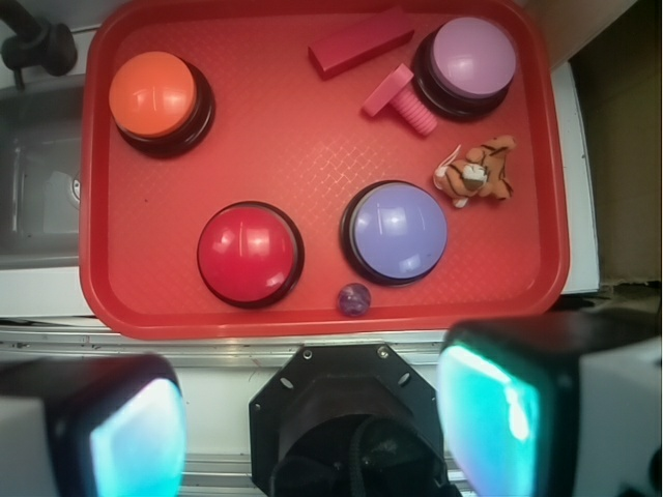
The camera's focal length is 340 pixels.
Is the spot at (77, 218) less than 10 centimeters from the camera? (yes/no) no
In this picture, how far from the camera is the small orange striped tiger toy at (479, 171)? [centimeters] roughly 26.1 centimeters
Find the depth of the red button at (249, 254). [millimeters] roughly 253 millimeters
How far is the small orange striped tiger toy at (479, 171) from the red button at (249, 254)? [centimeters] roughly 18.8 centimeters
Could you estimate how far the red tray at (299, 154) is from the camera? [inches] roughly 11.7 inches
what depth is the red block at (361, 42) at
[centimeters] roughly 29.0 centimeters
